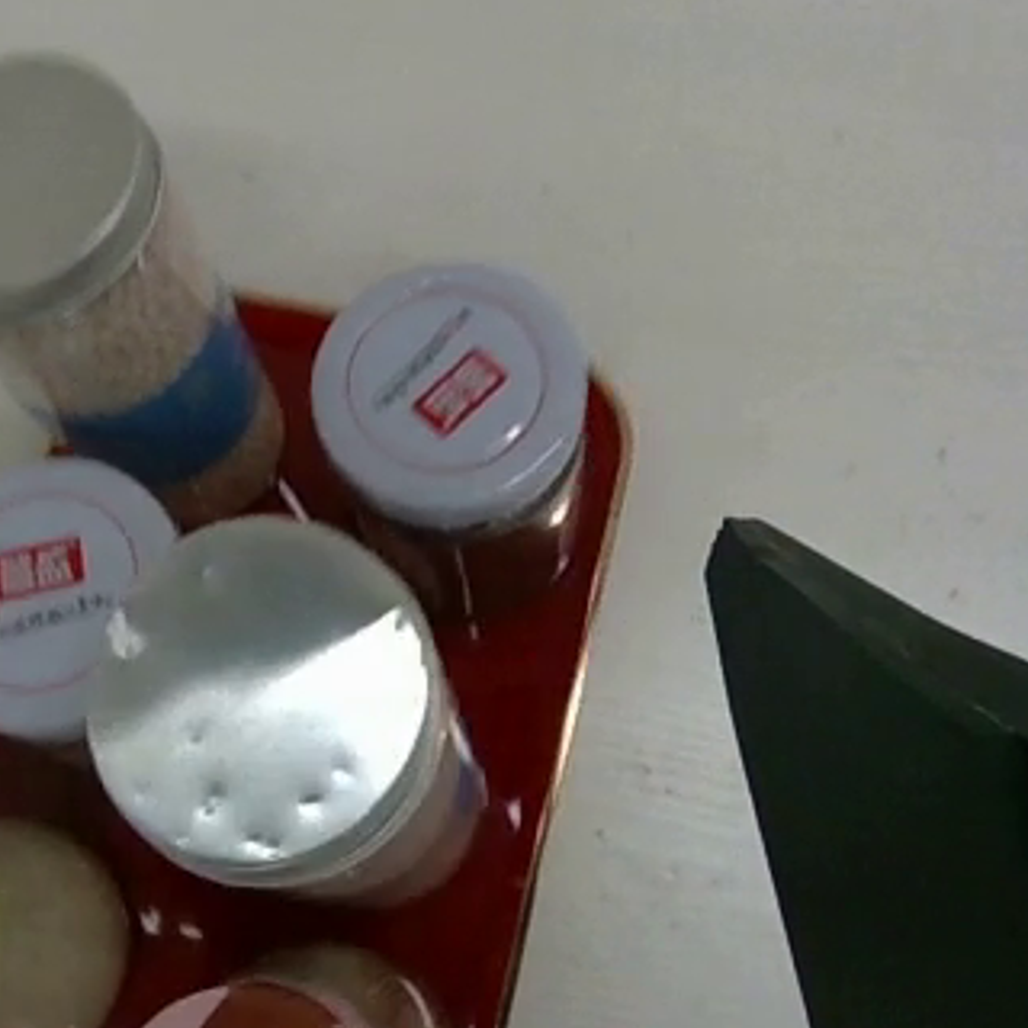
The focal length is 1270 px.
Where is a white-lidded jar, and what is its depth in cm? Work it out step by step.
Pixel: (277, 743)
Edges: (268, 888), (318, 528)
Span in the image = √((318 - 268)² + (888 - 528)²) = 363 px
True span ≈ 6.1 cm
Depth = focal length × true span / span in the image = 1270 × 6.1 / 363 = 21.3 cm
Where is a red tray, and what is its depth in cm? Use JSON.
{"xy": [515, 669], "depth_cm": 34.5}
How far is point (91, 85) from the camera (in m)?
0.259
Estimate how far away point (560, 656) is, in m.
0.343
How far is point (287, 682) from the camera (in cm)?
21.8
